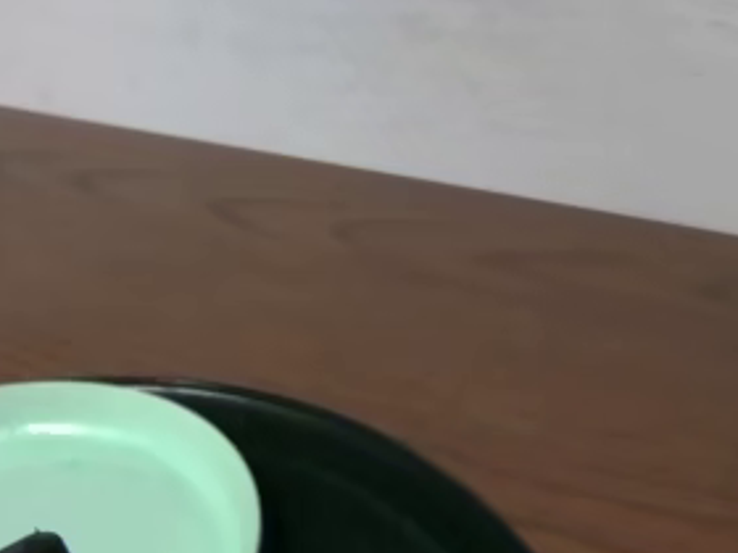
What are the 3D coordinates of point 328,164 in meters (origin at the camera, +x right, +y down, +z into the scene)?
(-0.029, -0.086, 0.671)

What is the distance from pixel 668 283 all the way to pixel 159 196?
0.35m

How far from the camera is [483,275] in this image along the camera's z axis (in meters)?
0.52

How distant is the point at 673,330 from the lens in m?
0.47

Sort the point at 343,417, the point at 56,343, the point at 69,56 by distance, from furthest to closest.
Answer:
the point at 69,56 > the point at 56,343 > the point at 343,417

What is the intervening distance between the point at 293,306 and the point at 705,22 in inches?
12.17

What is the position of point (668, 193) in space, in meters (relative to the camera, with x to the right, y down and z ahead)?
(0.209, -0.058, 0.575)

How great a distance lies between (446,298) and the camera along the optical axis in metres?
0.49

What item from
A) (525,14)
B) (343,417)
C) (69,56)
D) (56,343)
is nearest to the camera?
(343,417)

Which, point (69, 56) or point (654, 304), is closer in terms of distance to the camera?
point (654, 304)

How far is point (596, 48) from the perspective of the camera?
55.0 cm

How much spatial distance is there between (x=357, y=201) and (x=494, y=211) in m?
0.10

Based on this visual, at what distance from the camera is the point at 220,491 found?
1.101 ft

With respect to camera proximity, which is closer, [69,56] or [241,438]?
[241,438]

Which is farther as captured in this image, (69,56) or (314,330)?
(69,56)

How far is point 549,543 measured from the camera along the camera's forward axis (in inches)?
12.95

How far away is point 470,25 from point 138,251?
0.26 m

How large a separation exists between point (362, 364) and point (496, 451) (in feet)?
0.30

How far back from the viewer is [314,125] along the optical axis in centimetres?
65.7

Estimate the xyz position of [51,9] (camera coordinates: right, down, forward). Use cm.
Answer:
(-24.2, -20.7, 70.3)

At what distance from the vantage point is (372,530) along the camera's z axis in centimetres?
32.9

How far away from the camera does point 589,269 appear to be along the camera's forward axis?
20.62 inches

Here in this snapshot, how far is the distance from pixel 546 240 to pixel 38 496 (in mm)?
343
